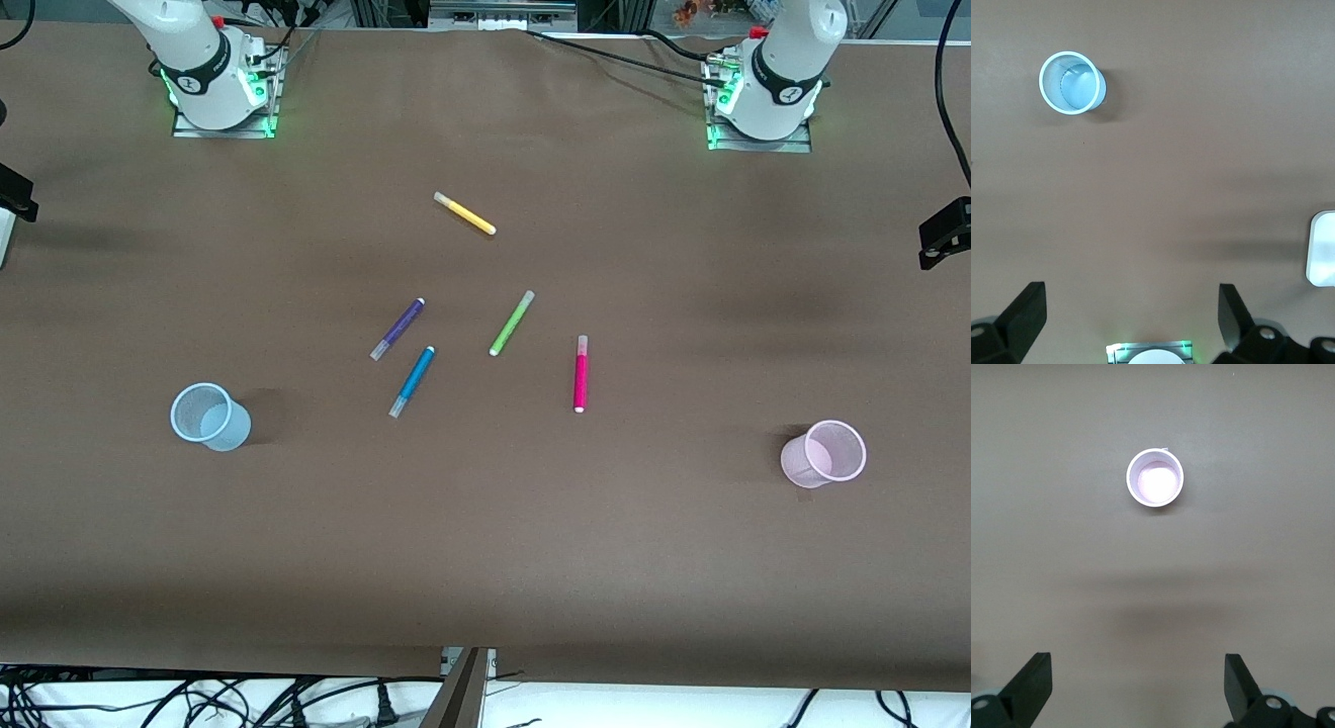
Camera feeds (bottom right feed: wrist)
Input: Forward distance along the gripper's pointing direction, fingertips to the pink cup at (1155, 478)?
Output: 39.4 cm
